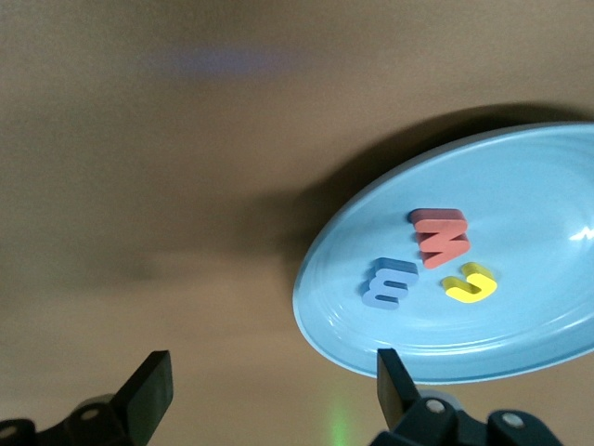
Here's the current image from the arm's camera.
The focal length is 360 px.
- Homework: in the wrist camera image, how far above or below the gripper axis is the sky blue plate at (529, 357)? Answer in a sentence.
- Relative to where the jaws point in the wrist view, the sky blue plate at (529, 357) is 0.035 m down.
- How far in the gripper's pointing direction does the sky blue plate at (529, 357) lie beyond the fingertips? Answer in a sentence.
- The gripper's remaining advance to be level with the sky blue plate at (529, 357) is 0.064 m.
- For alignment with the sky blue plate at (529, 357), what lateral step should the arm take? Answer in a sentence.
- With respect to the gripper tips, the lateral displacement of the sky blue plate at (529, 357) is 0.162 m right.
